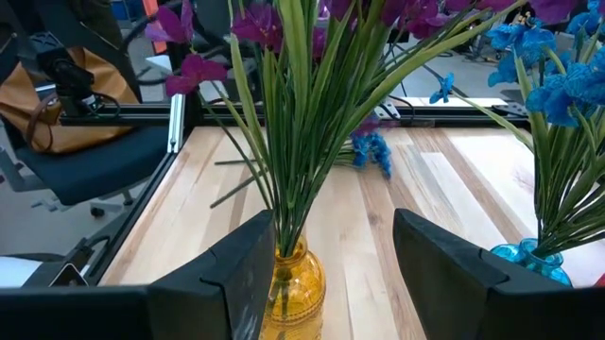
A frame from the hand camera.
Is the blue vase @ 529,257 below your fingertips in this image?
yes
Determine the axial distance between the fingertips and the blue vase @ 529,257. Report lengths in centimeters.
11.1 centimeters
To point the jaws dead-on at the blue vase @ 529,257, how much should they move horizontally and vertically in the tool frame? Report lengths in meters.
0.171 meters to the right; 0.095 meters down
